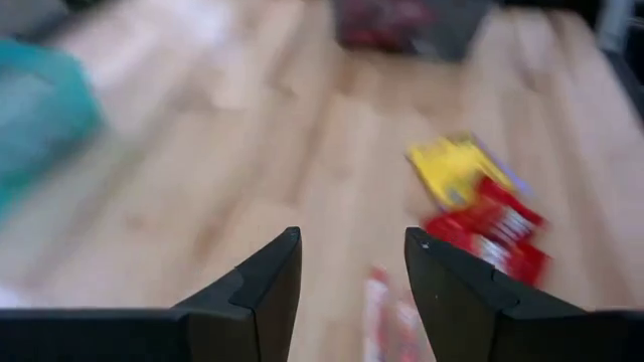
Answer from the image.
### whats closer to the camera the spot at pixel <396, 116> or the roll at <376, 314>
The roll at <376, 314>.

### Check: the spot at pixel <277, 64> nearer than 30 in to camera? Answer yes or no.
Yes.

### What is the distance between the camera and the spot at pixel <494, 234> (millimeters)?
238 mm.

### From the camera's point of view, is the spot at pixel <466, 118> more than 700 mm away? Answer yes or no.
No.

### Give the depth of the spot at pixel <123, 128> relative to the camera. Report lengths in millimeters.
340 mm.

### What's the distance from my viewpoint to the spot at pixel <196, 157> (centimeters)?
31.2 cm.

